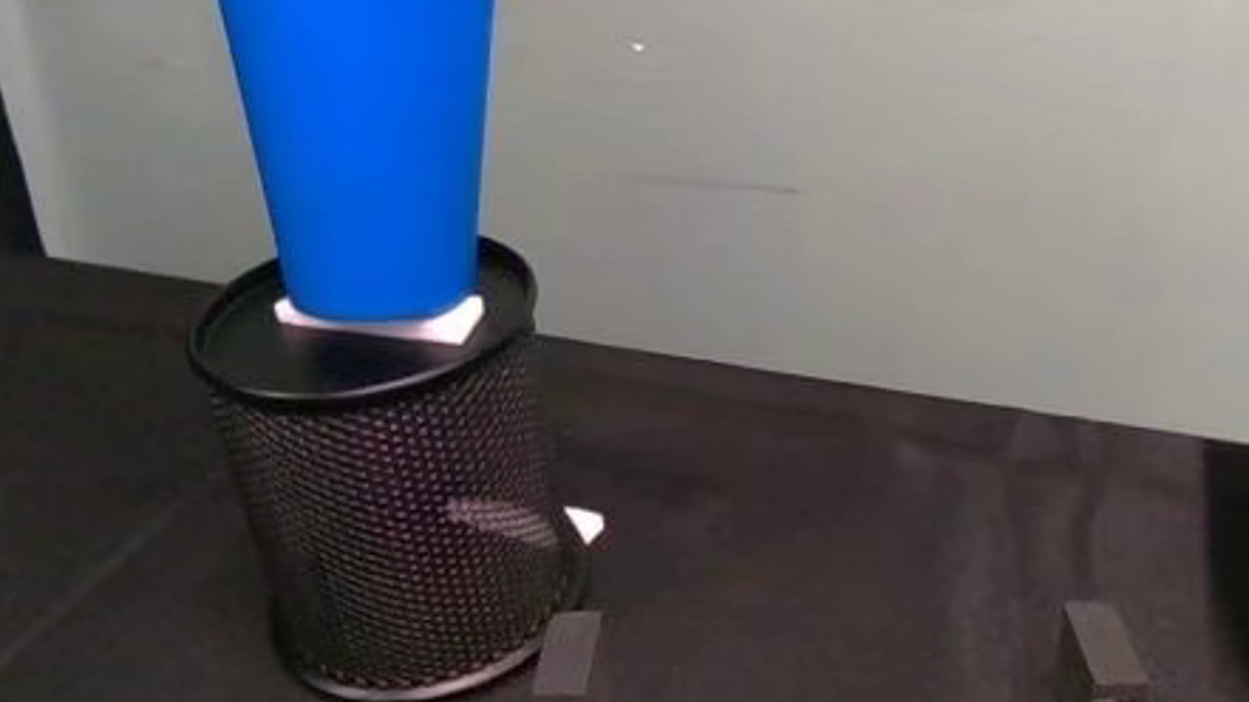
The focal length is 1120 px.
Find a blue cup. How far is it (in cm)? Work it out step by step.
Pixel: (363, 55)
Endpoints: (250, 137), (482, 141)
Span in the image = √((482 − 250)² + (141 − 137)²) = 232 px
Real span ≈ 5.0 cm
Depth = focal length × real span ÷ span in the image = 1120 × 5.0 ÷ 232 = 24.1 cm
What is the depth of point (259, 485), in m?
0.26
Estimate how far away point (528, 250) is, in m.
0.82
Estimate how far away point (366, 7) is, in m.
0.23
